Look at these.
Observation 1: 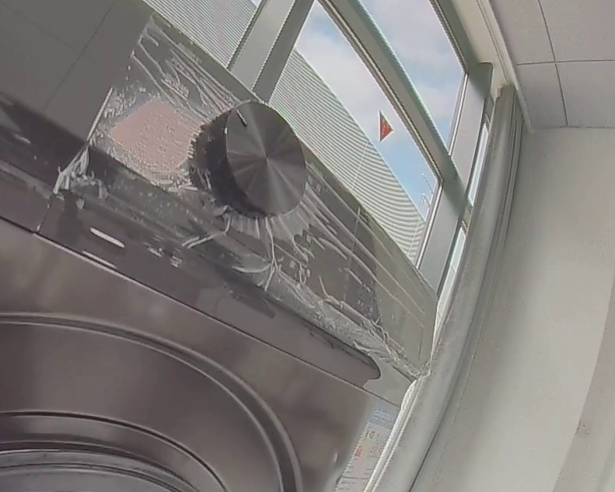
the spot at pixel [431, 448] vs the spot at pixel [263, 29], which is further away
spot at pixel [431, 448]
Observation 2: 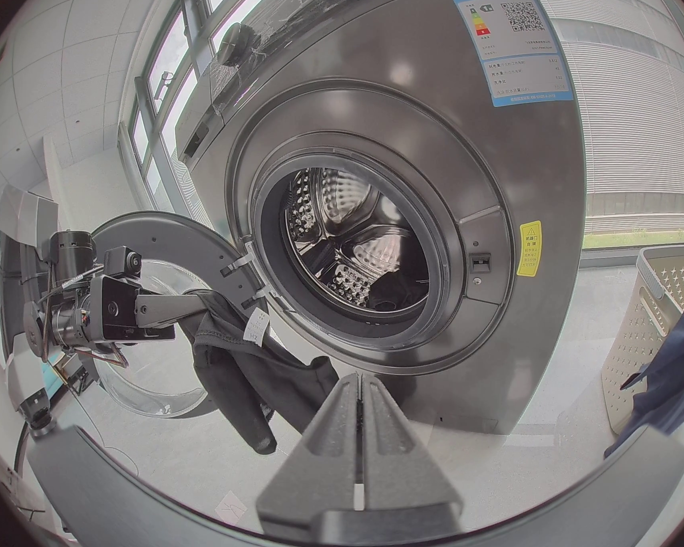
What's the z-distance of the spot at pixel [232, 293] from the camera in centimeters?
38
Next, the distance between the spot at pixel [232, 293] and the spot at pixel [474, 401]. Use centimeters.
49
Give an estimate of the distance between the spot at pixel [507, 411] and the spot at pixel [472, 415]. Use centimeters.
7
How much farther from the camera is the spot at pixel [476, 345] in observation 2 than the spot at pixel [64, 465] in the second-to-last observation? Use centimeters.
8
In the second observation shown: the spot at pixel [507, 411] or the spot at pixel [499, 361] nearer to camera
spot at pixel [499, 361]
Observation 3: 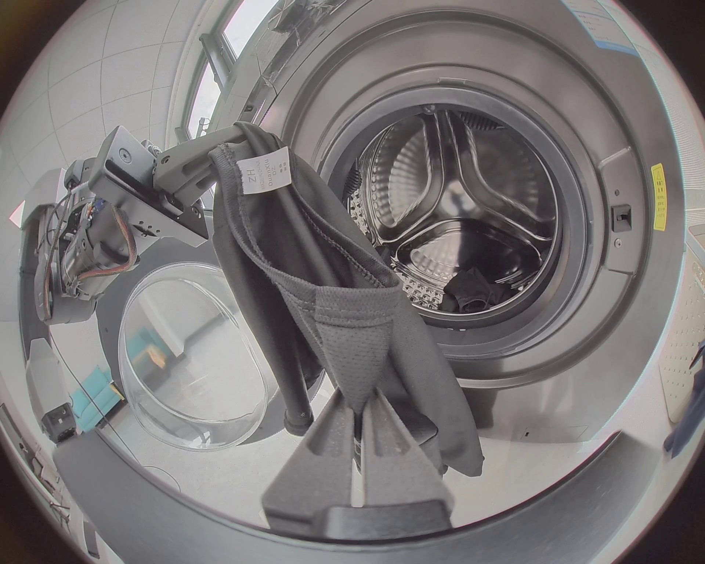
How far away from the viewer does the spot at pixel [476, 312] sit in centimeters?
27
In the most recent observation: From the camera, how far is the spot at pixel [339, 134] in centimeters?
17
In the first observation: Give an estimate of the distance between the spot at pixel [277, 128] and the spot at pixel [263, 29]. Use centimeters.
116
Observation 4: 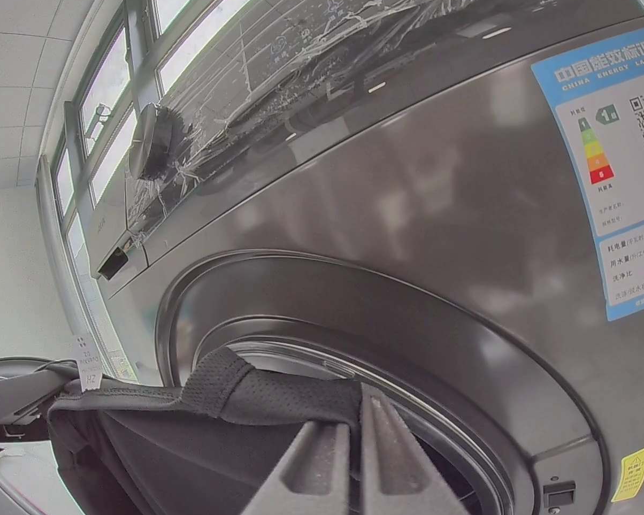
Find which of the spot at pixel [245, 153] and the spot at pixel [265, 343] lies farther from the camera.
spot at pixel [265, 343]
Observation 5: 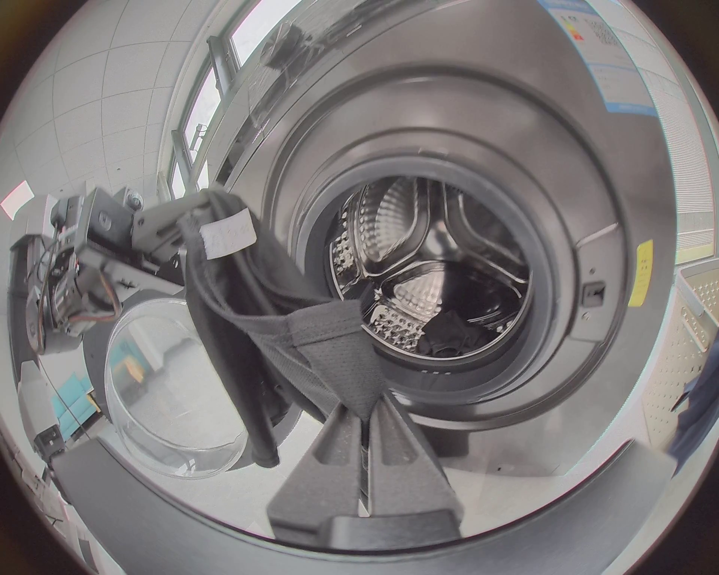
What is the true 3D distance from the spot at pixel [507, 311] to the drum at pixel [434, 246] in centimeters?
25
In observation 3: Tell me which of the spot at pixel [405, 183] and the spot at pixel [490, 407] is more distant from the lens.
spot at pixel [405, 183]
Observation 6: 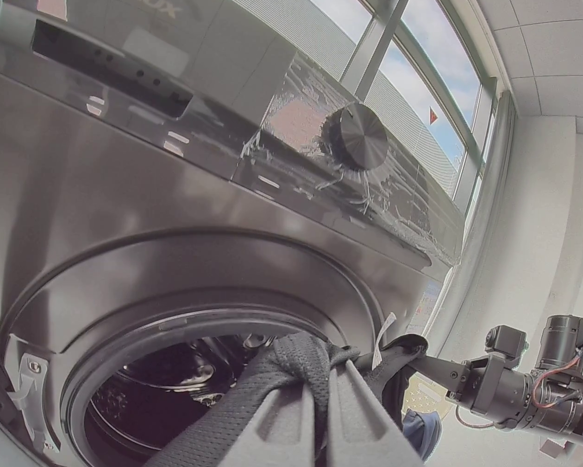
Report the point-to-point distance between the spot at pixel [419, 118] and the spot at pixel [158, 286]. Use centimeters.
181
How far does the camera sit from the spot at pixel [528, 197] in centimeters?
167
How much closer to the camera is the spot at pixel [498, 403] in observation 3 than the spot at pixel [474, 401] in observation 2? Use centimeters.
6
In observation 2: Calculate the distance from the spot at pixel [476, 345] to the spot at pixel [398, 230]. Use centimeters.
36
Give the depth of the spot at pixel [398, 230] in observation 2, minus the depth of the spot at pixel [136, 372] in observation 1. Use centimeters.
35
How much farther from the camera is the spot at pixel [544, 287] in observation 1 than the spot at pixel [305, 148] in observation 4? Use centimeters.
225
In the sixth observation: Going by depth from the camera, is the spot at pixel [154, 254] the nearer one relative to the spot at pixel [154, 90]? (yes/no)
no
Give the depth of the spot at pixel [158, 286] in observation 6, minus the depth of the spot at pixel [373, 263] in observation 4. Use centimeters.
3
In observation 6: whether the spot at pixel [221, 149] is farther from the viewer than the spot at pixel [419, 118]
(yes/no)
no
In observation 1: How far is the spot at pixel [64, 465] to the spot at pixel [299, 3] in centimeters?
137
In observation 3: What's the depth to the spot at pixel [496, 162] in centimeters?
30
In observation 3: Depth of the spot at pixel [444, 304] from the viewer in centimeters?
35
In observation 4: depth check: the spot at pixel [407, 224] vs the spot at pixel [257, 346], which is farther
spot at pixel [257, 346]
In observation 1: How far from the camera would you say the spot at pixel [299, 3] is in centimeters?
120
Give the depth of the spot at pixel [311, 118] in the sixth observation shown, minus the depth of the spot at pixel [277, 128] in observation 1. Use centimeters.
-4
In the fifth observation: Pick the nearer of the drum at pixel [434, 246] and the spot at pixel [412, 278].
drum at pixel [434, 246]
